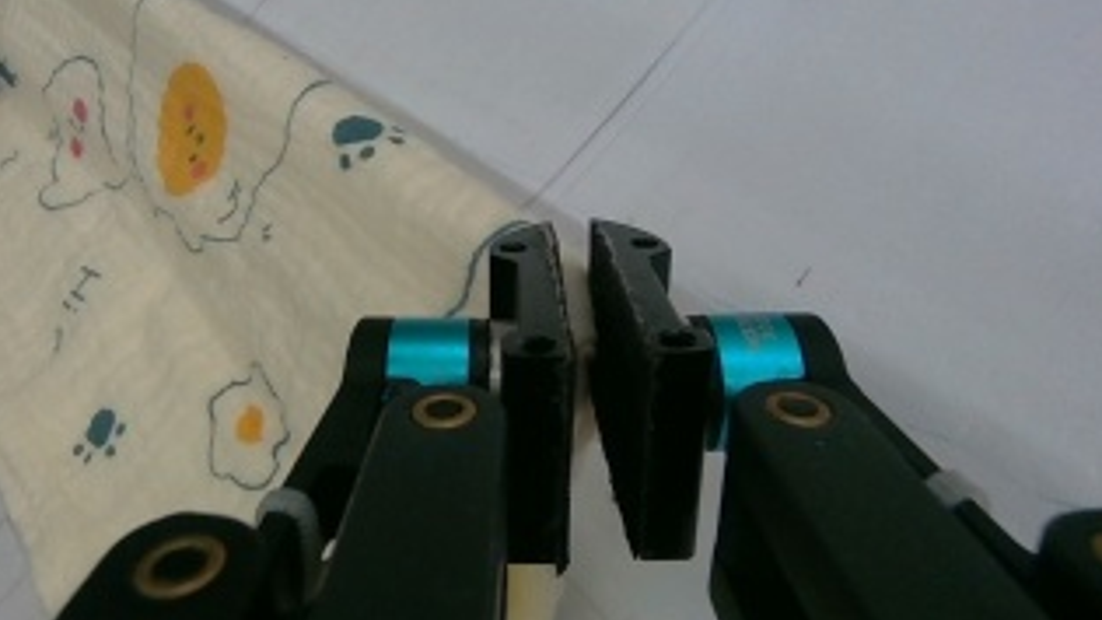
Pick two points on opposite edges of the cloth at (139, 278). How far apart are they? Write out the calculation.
True size ≈ 14.1 cm
Edges: (4, 497), (283, 48)
Size in pixels = √((283 − 4)² + (497 − 48)²) = 529 px
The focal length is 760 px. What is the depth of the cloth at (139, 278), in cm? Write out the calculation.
Distance from the camera = focal length × true size ÷ size in pixels = 760 × 14.1 ÷ 529 = 20.3 cm
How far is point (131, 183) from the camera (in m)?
0.237
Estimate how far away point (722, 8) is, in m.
0.183
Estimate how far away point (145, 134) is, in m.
0.230
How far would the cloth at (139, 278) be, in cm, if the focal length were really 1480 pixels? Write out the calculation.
Distance from the camera = focal length × true size ÷ size in pixels = 1480 × 14.1 ÷ 529 = 39.4 cm
